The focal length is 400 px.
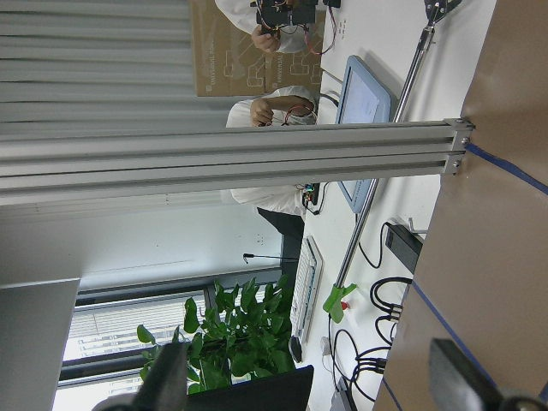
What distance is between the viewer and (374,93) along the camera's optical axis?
0.78 m

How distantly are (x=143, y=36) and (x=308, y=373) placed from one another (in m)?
2.77

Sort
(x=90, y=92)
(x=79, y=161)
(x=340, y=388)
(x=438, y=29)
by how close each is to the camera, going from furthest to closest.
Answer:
(x=90, y=92), (x=340, y=388), (x=438, y=29), (x=79, y=161)

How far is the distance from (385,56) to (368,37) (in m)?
0.09

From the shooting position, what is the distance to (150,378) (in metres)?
0.12

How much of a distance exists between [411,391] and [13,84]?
328.7cm

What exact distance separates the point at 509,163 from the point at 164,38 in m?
3.01

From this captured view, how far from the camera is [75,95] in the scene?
3.00 m

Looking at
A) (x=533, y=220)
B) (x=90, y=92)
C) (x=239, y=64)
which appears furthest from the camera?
(x=90, y=92)

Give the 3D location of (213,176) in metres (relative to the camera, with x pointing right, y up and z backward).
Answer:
(-0.066, 0.031, -0.424)

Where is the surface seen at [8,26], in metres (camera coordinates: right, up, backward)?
(-1.834, 1.228, -2.711)

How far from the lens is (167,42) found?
2.98 m

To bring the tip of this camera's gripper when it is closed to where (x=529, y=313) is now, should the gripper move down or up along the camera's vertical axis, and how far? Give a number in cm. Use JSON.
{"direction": "down", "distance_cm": 5.7}

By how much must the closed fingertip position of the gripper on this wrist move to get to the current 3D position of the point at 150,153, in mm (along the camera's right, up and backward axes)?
(-136, 109, -234)

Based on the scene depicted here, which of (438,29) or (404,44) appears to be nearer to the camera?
(438,29)

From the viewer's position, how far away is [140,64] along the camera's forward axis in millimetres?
3009

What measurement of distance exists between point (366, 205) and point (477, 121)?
1.150 feet

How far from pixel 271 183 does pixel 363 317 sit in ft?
2.15

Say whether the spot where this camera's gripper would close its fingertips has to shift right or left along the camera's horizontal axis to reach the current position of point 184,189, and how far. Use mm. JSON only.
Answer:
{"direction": "left", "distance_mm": 107}

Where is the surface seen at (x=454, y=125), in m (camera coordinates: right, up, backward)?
(0.211, 0.095, -0.470)

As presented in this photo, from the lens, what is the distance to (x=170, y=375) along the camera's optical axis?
12.5cm

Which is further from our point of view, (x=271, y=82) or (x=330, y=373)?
(x=271, y=82)

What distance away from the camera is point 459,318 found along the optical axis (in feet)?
1.74

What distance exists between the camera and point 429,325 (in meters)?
0.60

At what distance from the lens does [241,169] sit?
421mm

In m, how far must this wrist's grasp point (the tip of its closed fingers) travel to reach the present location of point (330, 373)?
1.19

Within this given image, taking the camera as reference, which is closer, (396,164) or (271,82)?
(396,164)
